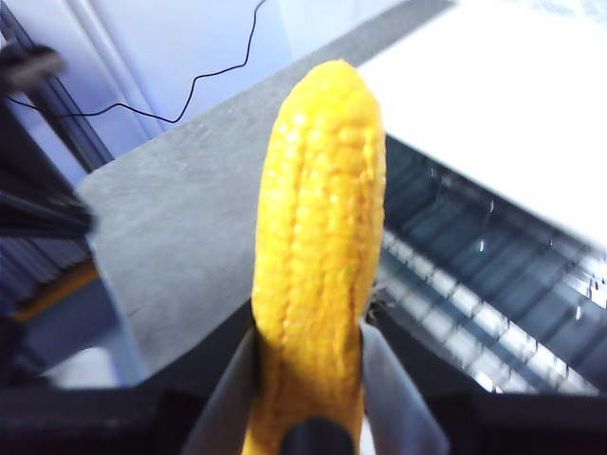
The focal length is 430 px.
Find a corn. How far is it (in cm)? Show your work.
Pixel: (323, 179)
Edges: (256, 255), (377, 263)
Apparent span = √((377 - 256)² + (263 - 255)²) = 121 px
Physical span ≈ 3.1 cm
Depth = focal length · physical span / apparent span = 430 · 3.1 / 121 = 11.0 cm
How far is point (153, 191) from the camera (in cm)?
65.4
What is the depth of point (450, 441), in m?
0.069
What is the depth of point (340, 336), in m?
0.106
